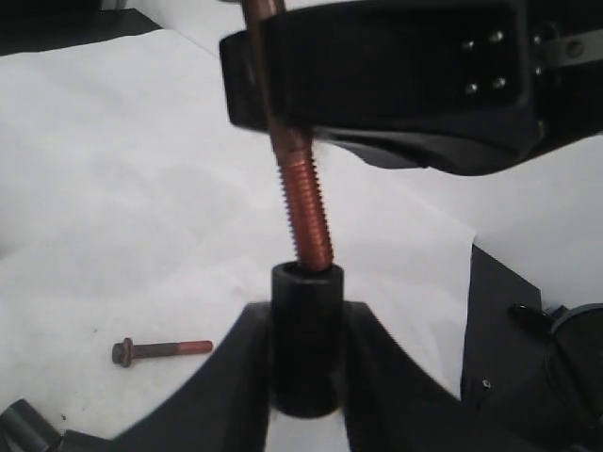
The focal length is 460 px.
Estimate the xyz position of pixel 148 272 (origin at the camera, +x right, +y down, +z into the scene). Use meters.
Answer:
(-0.132, 0.057, 0.401)

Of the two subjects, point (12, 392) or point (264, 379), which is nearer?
point (264, 379)

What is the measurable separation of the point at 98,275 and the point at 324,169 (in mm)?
380

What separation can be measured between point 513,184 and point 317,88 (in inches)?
26.34

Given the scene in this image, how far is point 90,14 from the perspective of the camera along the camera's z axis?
665mm

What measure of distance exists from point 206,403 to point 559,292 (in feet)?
2.674

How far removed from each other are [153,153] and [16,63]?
176 mm

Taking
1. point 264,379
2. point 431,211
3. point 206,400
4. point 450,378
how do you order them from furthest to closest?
point 431,211 → point 450,378 → point 264,379 → point 206,400

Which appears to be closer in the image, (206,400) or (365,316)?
(206,400)

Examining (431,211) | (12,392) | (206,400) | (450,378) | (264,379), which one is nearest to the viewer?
(206,400)

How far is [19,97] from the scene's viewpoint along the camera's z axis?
0.471 meters

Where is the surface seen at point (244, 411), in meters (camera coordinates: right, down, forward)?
(-0.009, 0.032, 0.073)

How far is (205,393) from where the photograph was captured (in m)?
0.076

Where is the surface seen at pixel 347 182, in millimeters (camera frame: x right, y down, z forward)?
(66, -35, 682)

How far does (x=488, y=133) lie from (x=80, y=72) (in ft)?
1.797

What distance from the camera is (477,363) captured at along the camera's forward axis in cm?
53.4

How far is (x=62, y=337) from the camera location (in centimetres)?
32.6

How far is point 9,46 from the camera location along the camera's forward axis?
52.8 centimetres

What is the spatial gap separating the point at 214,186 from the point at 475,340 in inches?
14.26

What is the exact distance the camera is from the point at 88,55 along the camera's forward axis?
0.580 metres

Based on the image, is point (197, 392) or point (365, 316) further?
point (365, 316)

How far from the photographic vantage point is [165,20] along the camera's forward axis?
2.381 feet

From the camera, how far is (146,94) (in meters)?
0.574
